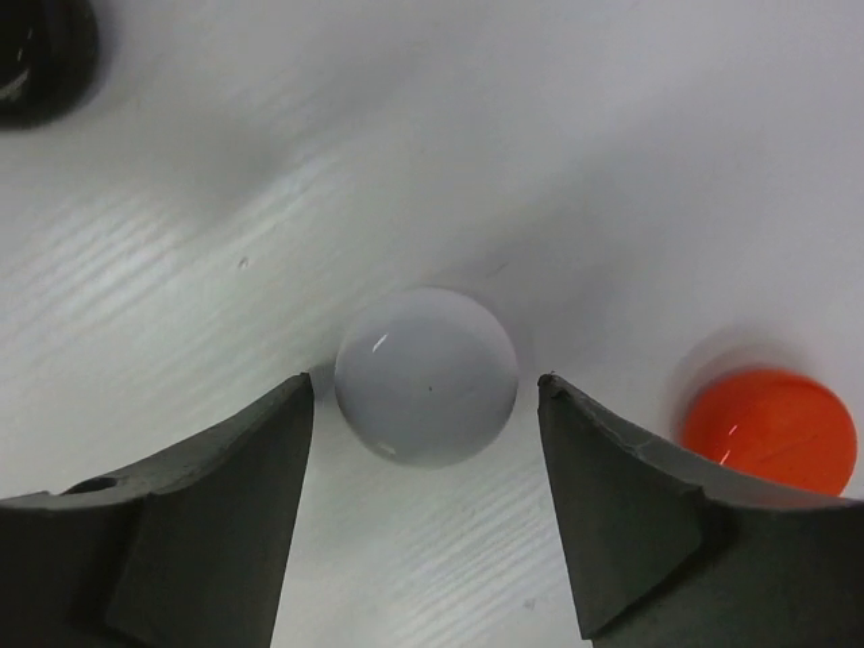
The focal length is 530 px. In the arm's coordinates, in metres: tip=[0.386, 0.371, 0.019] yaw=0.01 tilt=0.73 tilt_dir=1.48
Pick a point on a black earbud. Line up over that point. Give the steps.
Black earbud: at (49, 37)
Going straight down, the gripper lands at: (425, 385)
Offset right in the image ~ -0.085 m
Offset up in the image ~ 0.085 m
Image right, in the arm's axes = (cos(yaw), sin(yaw)) = (cos(0.01), sin(0.01)) = (1.000, 0.010)
Image up, in the arm's axes = (-sin(yaw), cos(yaw)) = (-0.010, 1.000)
Move = offset right * image right + offset up * image up = -0.085 * (1.000, 0.010) + 0.085 * (-0.010, 1.000) = (-0.086, 0.084) m
New position = tip + move = (0.386, 0.371) + (-0.086, 0.084) = (0.300, 0.455) m
Length of the move = sqrt((-0.086)**2 + 0.084**2) = 0.120 m
Lined up to begin with (within 0.02 m)? 0.120 >= 0.02, so no
